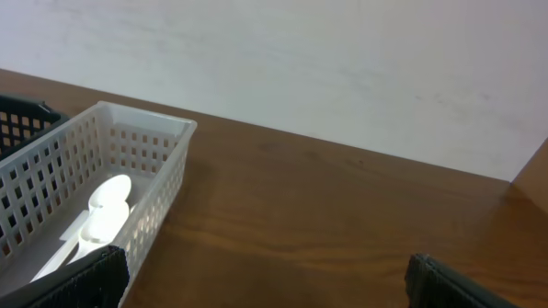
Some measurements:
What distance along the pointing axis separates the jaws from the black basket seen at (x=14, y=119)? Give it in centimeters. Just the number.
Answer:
26.0
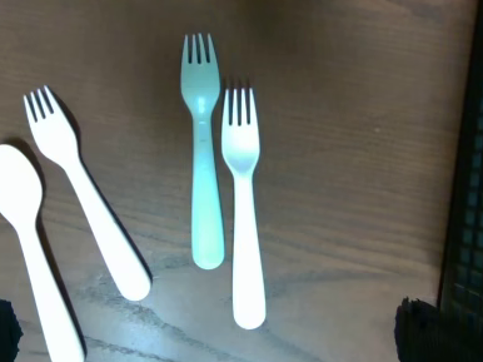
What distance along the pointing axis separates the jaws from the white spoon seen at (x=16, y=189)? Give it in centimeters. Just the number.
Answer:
17.1
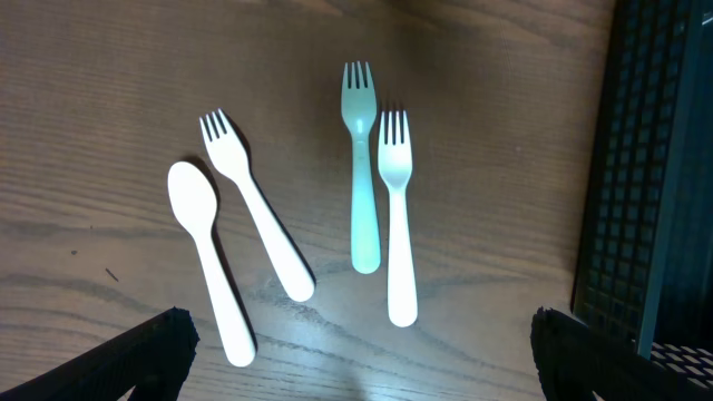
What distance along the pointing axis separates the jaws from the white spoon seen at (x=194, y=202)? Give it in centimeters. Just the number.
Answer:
17.2
